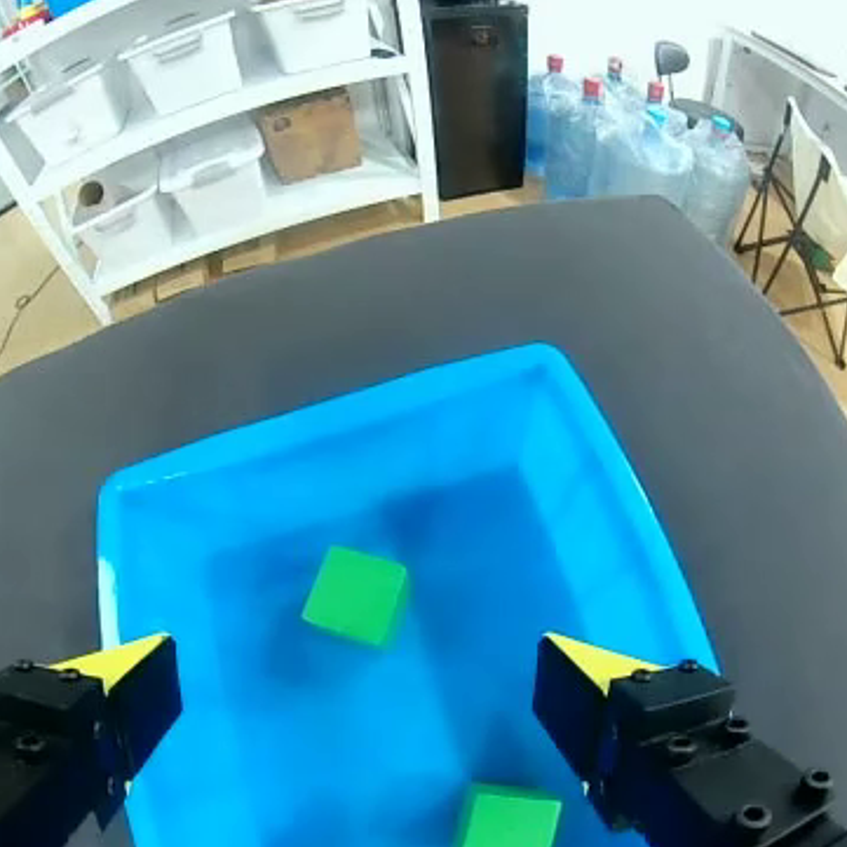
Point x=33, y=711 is 13.3 cm above the table.
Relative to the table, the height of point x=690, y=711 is 11.1 cm.
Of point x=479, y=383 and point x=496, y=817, point x=496, y=817 is lower.
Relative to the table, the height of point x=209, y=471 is 6.8 cm.
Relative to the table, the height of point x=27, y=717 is 13.3 cm.
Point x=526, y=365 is 7.2 cm above the table.
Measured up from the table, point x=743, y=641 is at 0.0 cm.
